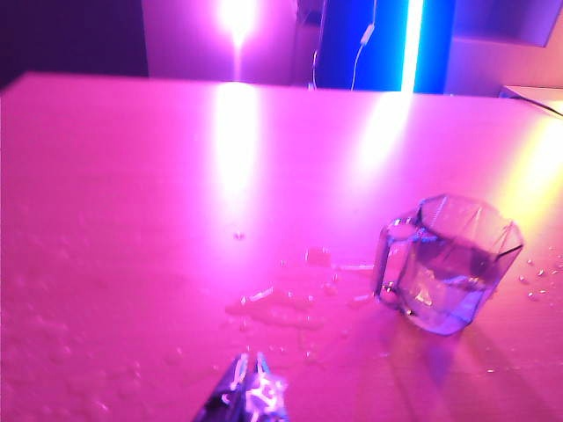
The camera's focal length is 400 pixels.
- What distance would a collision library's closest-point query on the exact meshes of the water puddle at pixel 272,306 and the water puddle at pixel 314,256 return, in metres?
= 0.048
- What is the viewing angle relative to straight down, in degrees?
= 56
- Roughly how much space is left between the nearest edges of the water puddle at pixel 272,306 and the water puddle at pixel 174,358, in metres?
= 0.053
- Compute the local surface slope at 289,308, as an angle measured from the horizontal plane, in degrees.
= 0
